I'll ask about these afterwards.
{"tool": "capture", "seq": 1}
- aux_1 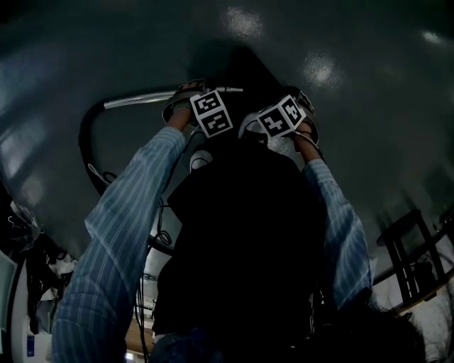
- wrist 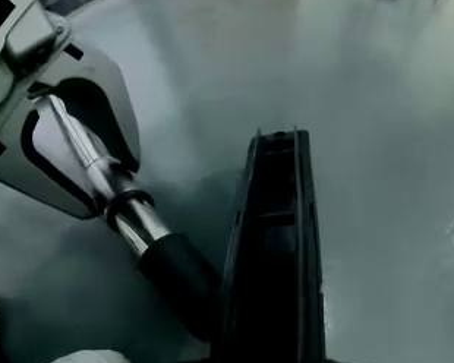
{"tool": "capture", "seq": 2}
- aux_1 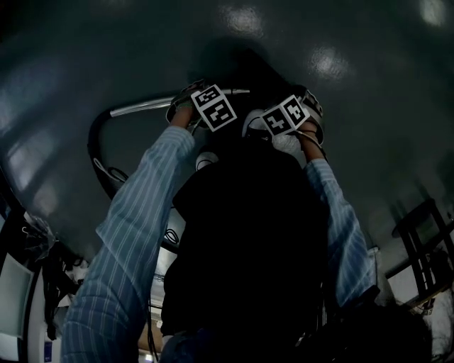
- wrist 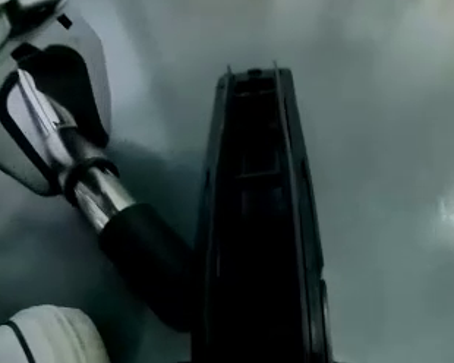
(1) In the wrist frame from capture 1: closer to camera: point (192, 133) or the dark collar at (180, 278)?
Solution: The dark collar at (180, 278).
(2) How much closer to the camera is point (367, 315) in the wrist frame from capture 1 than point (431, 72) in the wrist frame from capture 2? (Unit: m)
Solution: 0.134 meters.
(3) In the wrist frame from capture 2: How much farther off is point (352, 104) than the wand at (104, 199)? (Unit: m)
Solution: About 0.080 meters.
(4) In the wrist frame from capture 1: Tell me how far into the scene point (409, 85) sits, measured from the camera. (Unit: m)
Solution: About 0.263 meters.
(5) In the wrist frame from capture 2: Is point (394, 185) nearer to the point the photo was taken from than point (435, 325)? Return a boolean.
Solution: False
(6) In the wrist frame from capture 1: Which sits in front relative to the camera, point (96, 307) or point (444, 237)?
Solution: Point (444, 237).
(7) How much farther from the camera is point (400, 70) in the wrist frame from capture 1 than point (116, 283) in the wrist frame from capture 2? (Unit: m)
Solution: 0.119 meters.
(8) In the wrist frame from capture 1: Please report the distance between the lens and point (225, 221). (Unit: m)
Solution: About 0.190 meters.
